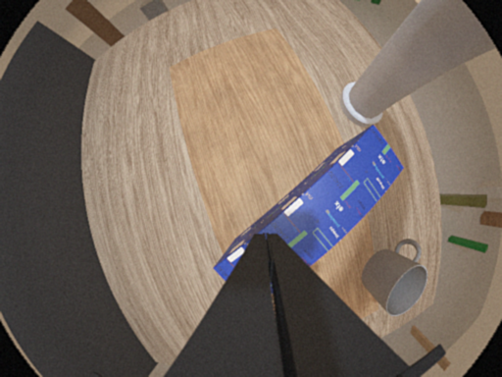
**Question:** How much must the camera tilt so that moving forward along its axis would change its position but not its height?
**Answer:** 84 deg

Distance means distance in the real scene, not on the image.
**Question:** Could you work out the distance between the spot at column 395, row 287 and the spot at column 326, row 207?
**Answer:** 28.8 centimeters

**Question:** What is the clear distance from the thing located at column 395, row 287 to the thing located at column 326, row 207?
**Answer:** 14.0 centimeters

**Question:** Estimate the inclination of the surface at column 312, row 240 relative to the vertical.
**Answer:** 90 deg

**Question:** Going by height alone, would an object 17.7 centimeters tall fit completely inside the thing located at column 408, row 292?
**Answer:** No

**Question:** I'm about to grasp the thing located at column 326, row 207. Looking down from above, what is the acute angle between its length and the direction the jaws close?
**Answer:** 41 deg

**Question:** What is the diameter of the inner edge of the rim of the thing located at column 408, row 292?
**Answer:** 9.1 centimeters

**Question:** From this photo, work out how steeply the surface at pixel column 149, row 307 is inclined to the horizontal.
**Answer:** 0 deg

